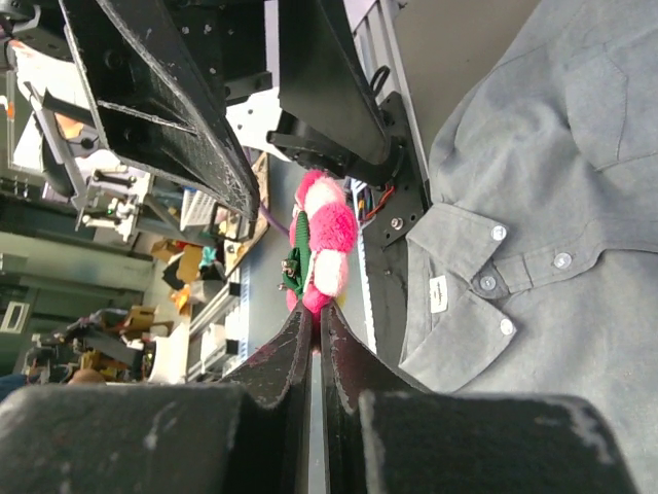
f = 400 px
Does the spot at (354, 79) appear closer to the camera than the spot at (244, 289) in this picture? yes
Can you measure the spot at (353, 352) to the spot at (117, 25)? ~124 millimeters
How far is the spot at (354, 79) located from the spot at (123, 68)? ~92 millimeters
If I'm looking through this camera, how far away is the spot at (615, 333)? ~247 millimeters
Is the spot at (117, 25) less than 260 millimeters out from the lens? yes
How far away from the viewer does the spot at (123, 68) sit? ~155 millimeters
